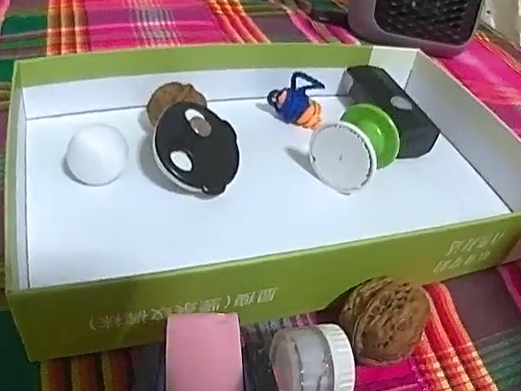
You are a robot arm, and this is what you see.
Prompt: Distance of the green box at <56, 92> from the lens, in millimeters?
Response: ~237 mm.

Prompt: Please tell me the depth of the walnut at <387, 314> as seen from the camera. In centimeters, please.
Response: ~14.7 cm.

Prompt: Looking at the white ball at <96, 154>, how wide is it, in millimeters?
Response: ~25 mm.

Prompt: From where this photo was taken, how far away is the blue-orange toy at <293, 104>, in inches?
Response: ~9.7 in.

